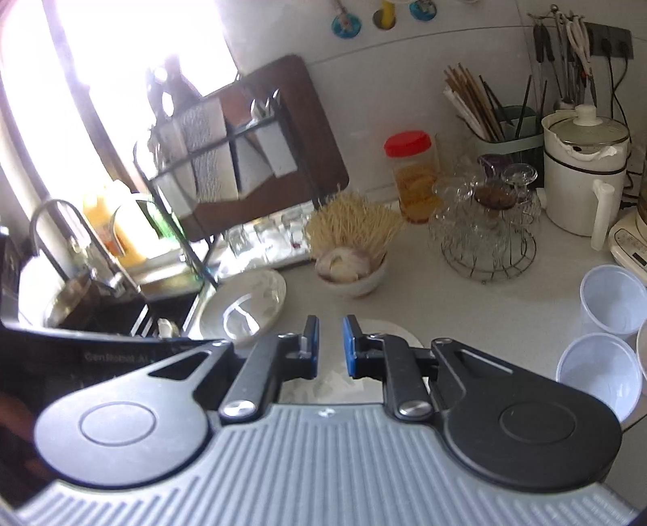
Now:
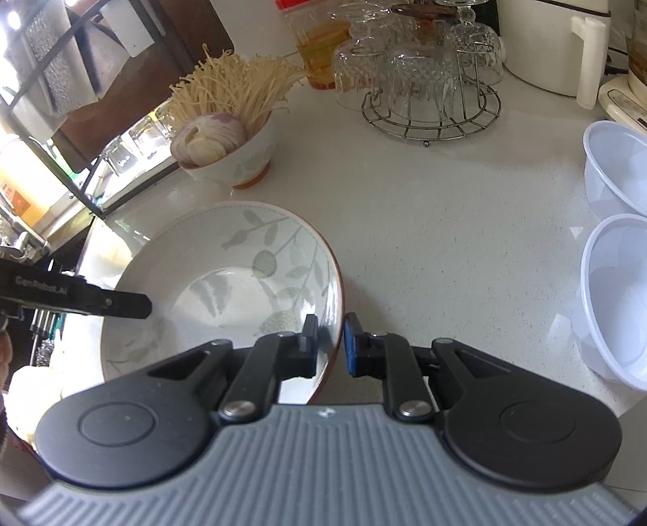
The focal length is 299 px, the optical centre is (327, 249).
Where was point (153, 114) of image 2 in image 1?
[277, 218]
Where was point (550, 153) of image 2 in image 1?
[564, 289]
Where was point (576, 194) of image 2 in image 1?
[575, 318]
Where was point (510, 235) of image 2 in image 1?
[526, 346]
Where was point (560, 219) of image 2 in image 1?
[560, 336]
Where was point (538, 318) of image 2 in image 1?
hidden
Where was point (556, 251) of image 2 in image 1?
[553, 356]
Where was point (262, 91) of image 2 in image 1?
[382, 236]
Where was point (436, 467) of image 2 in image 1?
on the gripper
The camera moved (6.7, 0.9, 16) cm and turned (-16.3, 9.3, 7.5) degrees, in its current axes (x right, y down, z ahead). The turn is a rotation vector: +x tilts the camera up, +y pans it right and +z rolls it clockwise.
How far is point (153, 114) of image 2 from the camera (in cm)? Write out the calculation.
Match in image 1: (277, 218)
Lens distortion: too large to triangulate
Depth: about 39.6 cm
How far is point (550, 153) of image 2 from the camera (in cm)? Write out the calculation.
Match in image 1: (564, 289)
Lens distortion: too large to triangulate
Depth: about 22.4 cm
